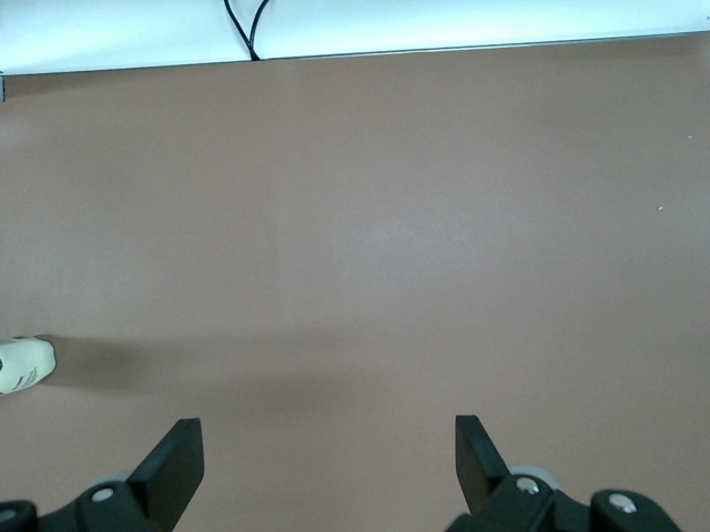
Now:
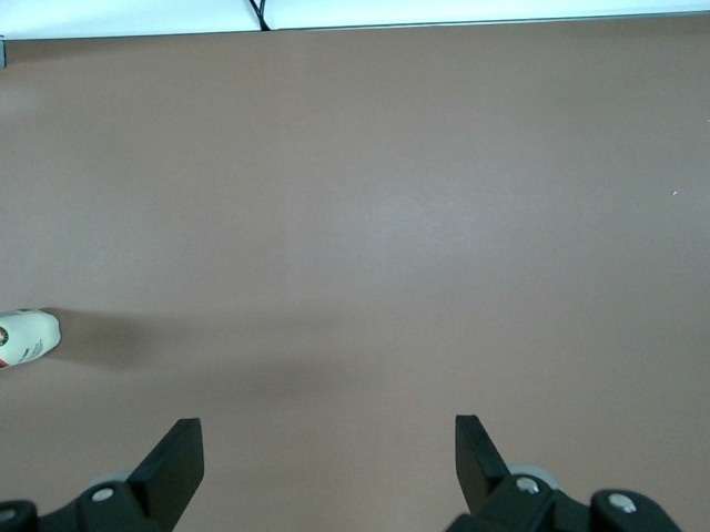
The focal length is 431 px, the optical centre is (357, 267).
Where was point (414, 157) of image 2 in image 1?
[402, 179]
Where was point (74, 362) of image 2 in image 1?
[69, 389]
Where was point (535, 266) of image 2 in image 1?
[525, 283]
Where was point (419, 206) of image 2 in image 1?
[409, 227]
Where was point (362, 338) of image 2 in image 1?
[355, 358]
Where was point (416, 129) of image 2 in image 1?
[404, 151]
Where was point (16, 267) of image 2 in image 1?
[12, 295]
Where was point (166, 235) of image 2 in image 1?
[161, 260]
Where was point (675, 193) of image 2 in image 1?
[660, 208]
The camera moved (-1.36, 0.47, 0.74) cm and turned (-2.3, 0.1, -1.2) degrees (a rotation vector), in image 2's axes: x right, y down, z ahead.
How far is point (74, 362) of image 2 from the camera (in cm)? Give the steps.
Same point in image 1: (69, 389)
Lens distortion: small
Corrected for the turn = (69, 389) rotated by (2.3, -0.1, 1.2) degrees = (69, 365)
Disparity in x = 69 - 74 = -5 px, too small to triangulate
Depth ≈ 64.1 cm
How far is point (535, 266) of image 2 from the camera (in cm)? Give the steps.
Same point in image 1: (525, 283)
Lens distortion: small
Corrected for the turn = (525, 283) rotated by (2.3, -0.1, 1.2) degrees = (524, 269)
Disparity in x = 524 - 535 = -11 px
Pixels from centre = 524 - 357 = 167 px
Depth = (focal length * move right - pixels from centre * move ahead) / disparity = (431 * (-1.36) - 167 * 0.74) / (-11) = (-586.16 - 123.58) / (-11) = -709.74 / (-11) = 64.5 cm
